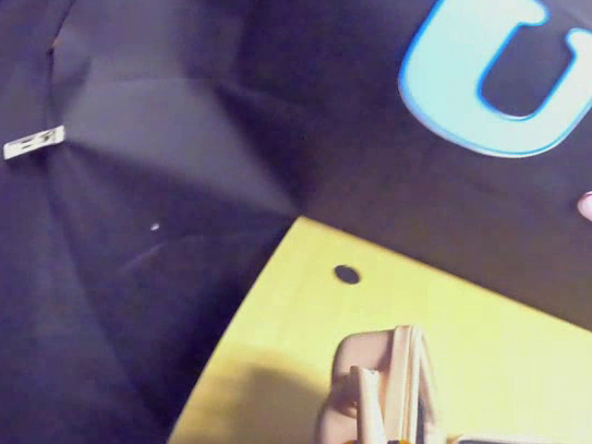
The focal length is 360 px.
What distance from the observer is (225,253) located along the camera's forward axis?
74.4 centimetres

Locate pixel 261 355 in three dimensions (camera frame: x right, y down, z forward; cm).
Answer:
(-5.5, 20.6, 45.4)

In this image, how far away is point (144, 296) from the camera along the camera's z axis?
60.9cm

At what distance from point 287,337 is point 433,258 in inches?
14.28

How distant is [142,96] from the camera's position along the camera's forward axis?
498 millimetres

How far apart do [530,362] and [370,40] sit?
728 mm

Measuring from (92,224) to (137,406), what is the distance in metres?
0.422

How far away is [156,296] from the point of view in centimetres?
63.4

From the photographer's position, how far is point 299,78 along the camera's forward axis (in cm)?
50.7

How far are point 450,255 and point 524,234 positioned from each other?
0.160m

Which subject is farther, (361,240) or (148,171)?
(361,240)

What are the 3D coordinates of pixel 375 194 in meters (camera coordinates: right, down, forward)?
(0.141, -0.058, 0.617)

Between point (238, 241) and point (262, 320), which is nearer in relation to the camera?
point (262, 320)

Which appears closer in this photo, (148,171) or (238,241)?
(148,171)

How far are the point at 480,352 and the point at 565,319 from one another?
13.26 inches

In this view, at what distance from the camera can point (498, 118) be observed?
44.1 centimetres

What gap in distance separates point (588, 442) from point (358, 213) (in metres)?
0.702

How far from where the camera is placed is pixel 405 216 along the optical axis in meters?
0.626

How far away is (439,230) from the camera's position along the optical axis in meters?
0.618

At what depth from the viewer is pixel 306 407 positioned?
0.390 meters

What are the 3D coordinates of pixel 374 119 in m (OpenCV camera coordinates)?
(0.113, -0.186, 0.519)
